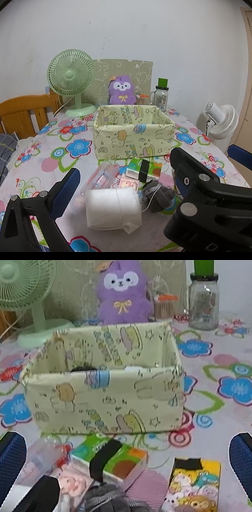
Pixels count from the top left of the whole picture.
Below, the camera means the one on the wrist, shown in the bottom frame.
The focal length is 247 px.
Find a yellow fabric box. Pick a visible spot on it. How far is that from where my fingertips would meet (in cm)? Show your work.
Where the fingertips would meet: pixel (129, 432), depth ≈ 12.9 cm
Yellow fabric box: pixel (107, 388), depth ≈ 27.7 cm
Forward = object depth − fingertip depth = 27.7 − 12.9 = 14.8 cm
Right of the fingertips ≈ -2.3 cm
Down from the fingertips ≈ -0.9 cm
Distance = √(forward² + right² + down²) = √(14.8² + (-2.3)² + (-0.9)²) = 15.0 cm
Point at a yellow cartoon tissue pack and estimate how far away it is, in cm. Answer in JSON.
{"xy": [193, 490], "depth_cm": 20.6}
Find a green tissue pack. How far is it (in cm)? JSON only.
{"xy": [109, 458], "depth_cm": 24.5}
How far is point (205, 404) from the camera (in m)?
0.353
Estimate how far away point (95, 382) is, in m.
0.272
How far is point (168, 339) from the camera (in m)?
0.352
